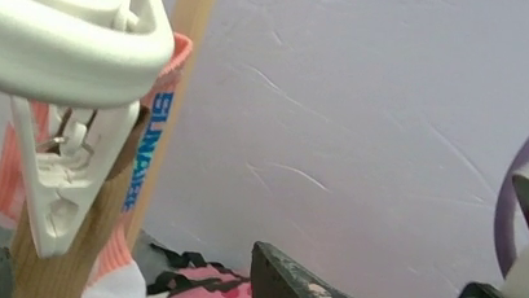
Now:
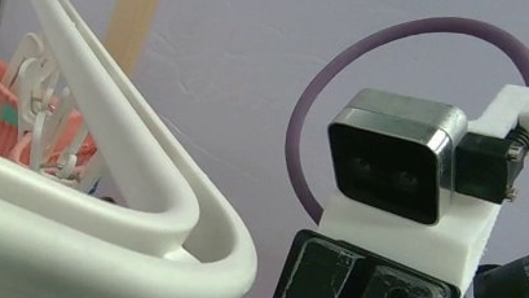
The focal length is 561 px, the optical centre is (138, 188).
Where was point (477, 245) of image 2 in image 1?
moved
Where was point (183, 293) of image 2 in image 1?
moved
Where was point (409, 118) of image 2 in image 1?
moved
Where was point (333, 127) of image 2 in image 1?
moved
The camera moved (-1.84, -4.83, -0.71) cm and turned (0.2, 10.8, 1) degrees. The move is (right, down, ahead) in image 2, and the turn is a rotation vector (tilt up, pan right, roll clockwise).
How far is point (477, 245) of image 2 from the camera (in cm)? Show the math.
In image 1: it moved, so can't triangulate
Estimated depth ≈ 19.9 cm
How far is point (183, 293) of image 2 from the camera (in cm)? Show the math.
In image 1: it moved, so can't triangulate
Estimated depth ≈ 8.3 cm
